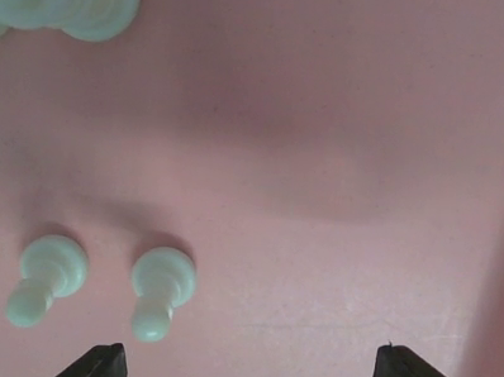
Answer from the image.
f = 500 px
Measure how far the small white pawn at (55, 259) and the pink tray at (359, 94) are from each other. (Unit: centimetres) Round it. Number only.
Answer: 8
